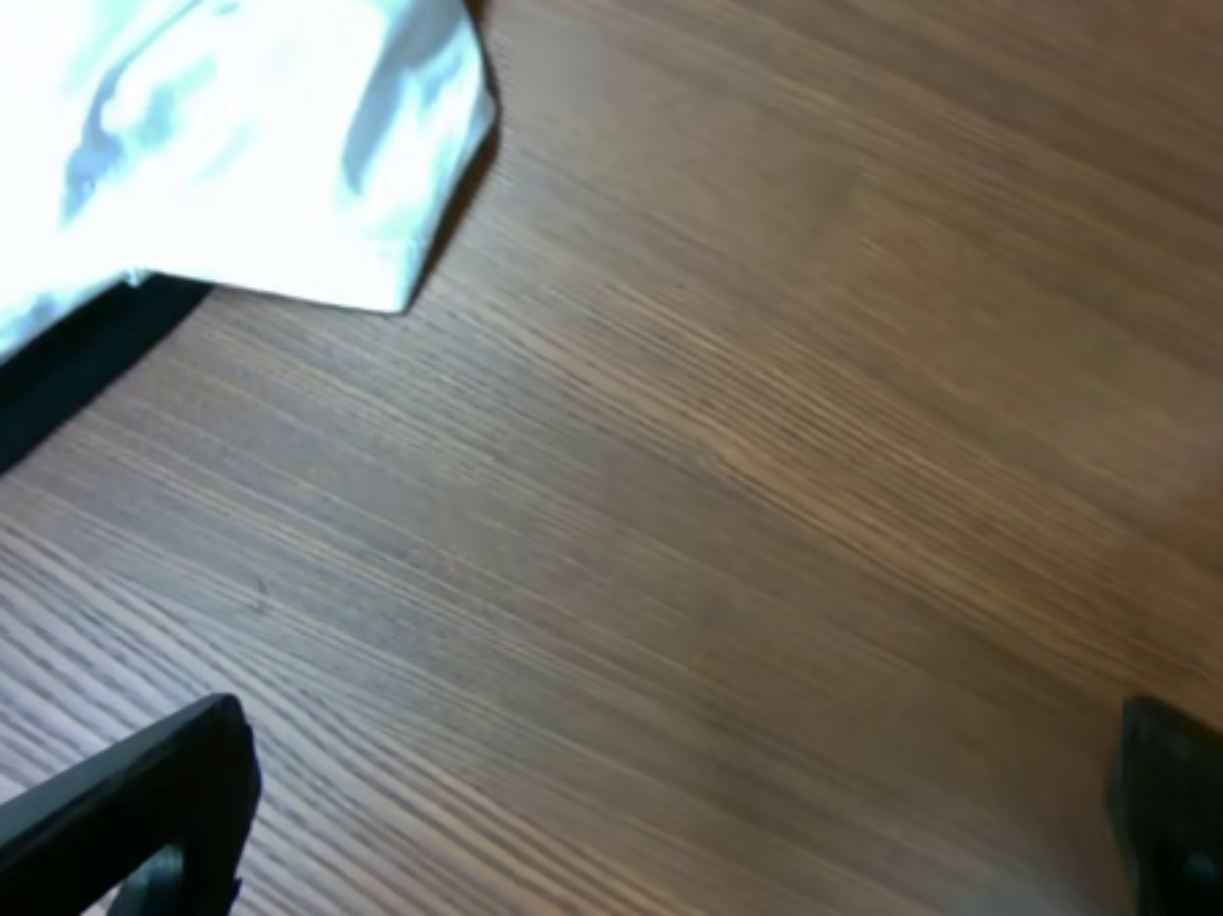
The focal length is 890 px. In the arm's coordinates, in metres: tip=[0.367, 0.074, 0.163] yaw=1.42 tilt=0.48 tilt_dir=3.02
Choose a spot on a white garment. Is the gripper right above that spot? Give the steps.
White garment: pixel (123, 104)
Spot straight below the gripper: (692, 551)
Offset right in the image ≈ -0.151 m
Offset up in the image ≈ 0.122 m
Image right, in the arm's axes = (cos(yaw), sin(yaw)) = (cos(1.42), sin(1.42)) = (0.150, 0.989)
Image up, in the arm's axes = (-sin(yaw), cos(yaw)) = (-0.989, 0.150)
Move = offset right · image right + offset up · image up = -0.151 · (0.150, 0.989) + 0.122 · (-0.989, 0.150) = (-0.143, -0.131) m
Goal = tip + move = (0.367, 0.074) + (-0.143, -0.131) = (0.224, -0.057) m
Length of the move = √((-0.143)² + (-0.131)²) = 0.194 m
Lined up (within 0.02 m)? 0.194 ≥ 0.02, so no
